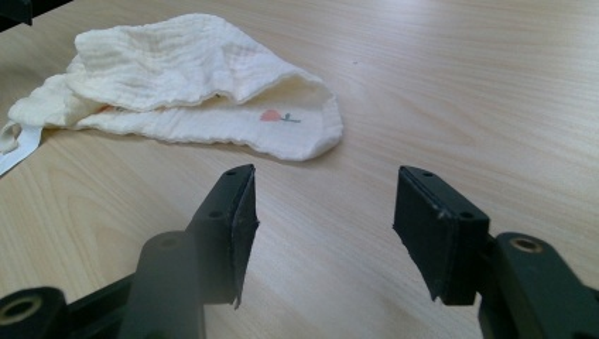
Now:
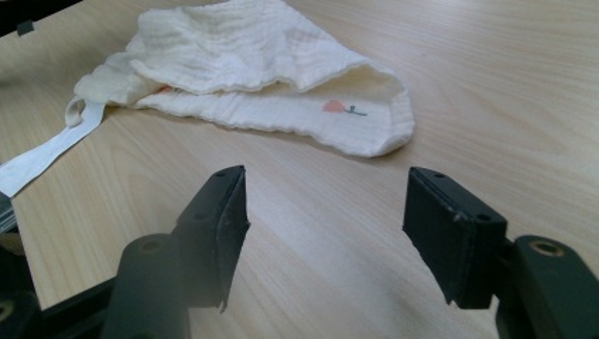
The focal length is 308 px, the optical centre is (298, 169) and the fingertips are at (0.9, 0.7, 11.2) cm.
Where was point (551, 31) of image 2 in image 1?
[464, 38]
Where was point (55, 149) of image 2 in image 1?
out of view
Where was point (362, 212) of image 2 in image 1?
[295, 213]
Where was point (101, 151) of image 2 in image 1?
[37, 175]
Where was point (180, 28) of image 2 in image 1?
[119, 48]
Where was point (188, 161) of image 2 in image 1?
[130, 178]
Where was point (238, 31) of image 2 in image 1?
[178, 48]
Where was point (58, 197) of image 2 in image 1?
out of view
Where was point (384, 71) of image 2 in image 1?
[313, 79]
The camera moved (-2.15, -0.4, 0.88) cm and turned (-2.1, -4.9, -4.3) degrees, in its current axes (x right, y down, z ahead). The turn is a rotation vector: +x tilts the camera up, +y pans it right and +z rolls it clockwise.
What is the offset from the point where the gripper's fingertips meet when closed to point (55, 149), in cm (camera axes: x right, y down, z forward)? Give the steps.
Same point in image 1: out of view, so can't triangulate
Depth by eye: about 23.5 cm
Right of the camera: about -18.8 cm
Down from the camera: about -1.5 cm
Offset = (right, down, depth) - fingertips = (-18.8, -1.5, 23.5) - (0.9, 0.7, 11.2) = (-19.7, -2.2, 12.3) cm
Between the fingers? no
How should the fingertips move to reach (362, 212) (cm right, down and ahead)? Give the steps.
Same point in image 1: (295, 213)
Lens distortion: small
Without the rotation = (295, 213) rotated by (2.1, 4.9, 4.3) degrees = (318, 202)
Parallax in x = 318 - 362 = -44 px
Pixels from centre = 318 - 298 = 20 px
Depth = (focal length * move right - pixels from centre * move ahead) / parallax = (308 * (-2.15) - 20 * 0.88) / (-44) = (-662.2 - 17.6) / (-44) = -679.8 / (-44) = 15.4 cm
Right of the camera = (x - centre x) * depth / focal length = (362 - 298) * 15.4 / 308 = 3.2 cm
Down from the camera = (y - centre y) * depth / focal length = (212 - 169) * 15.4 / 308 = 2.2 cm
Offset = (right, down, depth) - fingertips = (3.2, 2.2, 15.4) - (0.9, 0.7, 11.2) = (2.3, 1.5, 4.2) cm
Between the fingers? no
